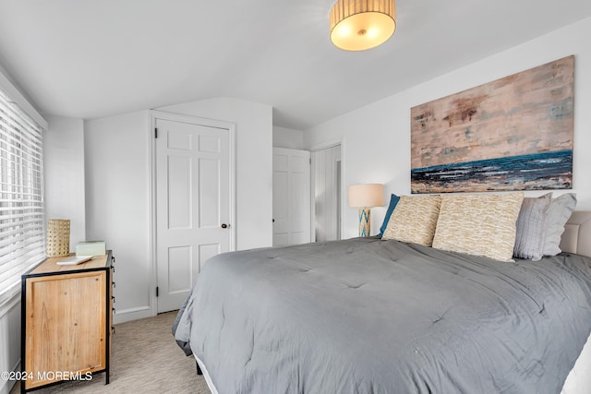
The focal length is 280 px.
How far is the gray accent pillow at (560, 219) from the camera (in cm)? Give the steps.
Endpoints: (567, 192), (546, 256)
Actual size ≈ 40.6 cm
Size in the image = √((567 − 546)² + (256 − 192)²) = 67 px
Depth = focal length × actual size / size in the image = 280 × 40.6 / 67 = 169.7 cm
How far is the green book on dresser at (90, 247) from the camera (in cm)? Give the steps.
Endpoints: (75, 248), (106, 248)
Actual size ≈ 23.7 cm
Size in the image = 106 − 75 = 31 px
Depth = focal length × actual size / size in the image = 280 × 23.7 / 31 = 214.1 cm
